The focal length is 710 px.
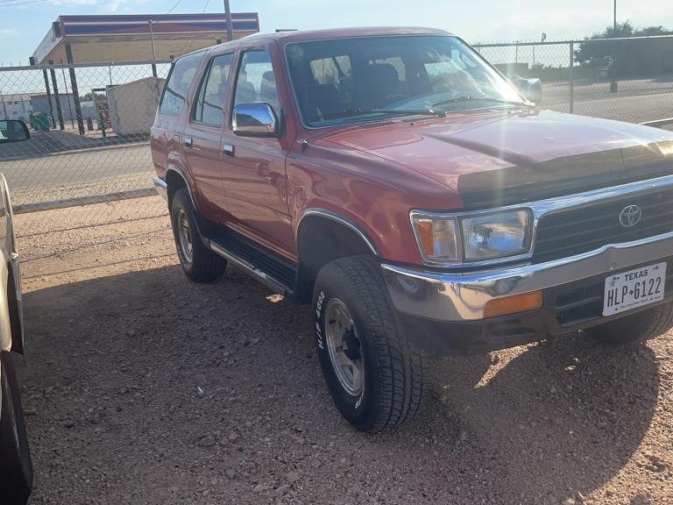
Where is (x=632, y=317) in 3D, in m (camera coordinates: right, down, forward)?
(1.63, 0.36, 3.90)

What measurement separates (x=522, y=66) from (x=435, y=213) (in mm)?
8583

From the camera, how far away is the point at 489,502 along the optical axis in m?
2.83

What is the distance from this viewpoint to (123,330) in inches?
197

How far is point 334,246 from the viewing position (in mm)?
3685

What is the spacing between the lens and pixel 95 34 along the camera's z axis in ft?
96.8

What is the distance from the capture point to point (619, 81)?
112ft

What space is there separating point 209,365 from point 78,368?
0.81m

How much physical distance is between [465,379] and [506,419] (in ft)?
1.48

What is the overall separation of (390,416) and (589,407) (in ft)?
3.49

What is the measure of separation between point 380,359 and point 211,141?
237 cm

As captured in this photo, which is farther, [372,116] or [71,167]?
[71,167]

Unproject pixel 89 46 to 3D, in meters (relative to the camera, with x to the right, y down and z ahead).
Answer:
(-11.09, -9.25, 32.38)

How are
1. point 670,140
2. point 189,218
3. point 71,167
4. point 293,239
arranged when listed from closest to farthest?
point 670,140 → point 293,239 → point 189,218 → point 71,167

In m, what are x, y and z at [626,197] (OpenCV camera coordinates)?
(1.21, -0.23, 2.97)

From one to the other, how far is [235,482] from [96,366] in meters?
1.72

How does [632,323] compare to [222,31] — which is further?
[222,31]

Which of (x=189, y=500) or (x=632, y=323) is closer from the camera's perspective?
(x=189, y=500)

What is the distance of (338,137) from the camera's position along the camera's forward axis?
367cm

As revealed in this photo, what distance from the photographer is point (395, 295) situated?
294cm

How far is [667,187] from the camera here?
10.1 ft

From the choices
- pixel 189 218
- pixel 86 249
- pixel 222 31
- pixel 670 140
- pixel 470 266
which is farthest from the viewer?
pixel 222 31

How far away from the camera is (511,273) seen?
272 cm
